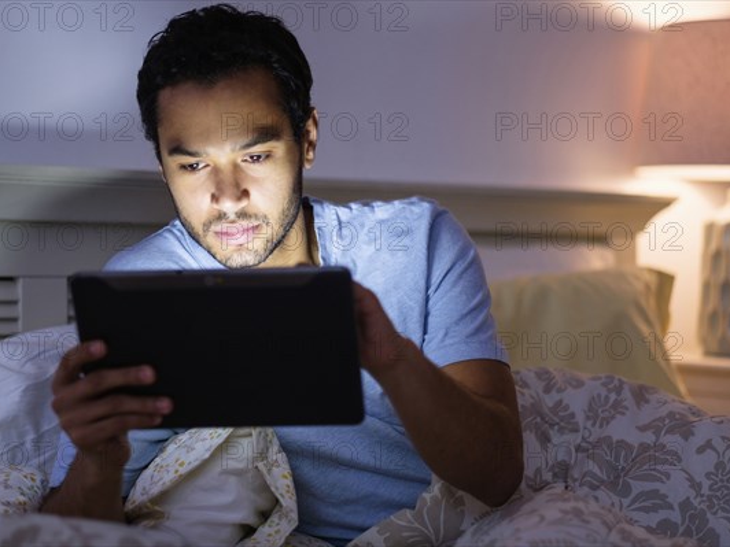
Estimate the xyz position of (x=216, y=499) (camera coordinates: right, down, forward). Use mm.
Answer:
(-154, 234, 1167)

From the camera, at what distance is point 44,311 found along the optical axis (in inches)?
68.1

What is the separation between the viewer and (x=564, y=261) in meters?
2.21

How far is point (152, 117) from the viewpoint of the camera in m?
1.41

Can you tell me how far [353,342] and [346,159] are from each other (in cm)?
108

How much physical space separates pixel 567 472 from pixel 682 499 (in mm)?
159

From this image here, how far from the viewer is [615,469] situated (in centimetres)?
140

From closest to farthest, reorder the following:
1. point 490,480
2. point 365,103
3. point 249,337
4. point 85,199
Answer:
point 249,337, point 490,480, point 85,199, point 365,103

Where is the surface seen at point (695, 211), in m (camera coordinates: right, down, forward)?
(0.75, -0.14, 2.56)

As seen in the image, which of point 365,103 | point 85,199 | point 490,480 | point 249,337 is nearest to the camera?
point 249,337

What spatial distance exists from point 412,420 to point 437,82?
115 centimetres

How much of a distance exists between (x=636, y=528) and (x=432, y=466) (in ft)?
0.69

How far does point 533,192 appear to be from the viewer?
7.00ft

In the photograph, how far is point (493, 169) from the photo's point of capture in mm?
2217

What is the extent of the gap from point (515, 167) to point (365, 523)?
3.69ft

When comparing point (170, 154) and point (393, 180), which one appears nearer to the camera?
point (170, 154)

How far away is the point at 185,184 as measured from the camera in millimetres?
1350

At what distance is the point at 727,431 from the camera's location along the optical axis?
1356 millimetres

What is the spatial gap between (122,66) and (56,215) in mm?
287

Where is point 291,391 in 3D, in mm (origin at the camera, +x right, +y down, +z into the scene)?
(-66, 105, 1007)

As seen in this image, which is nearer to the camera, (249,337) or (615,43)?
(249,337)

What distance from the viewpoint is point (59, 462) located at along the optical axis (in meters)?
1.27

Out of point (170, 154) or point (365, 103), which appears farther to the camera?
point (365, 103)
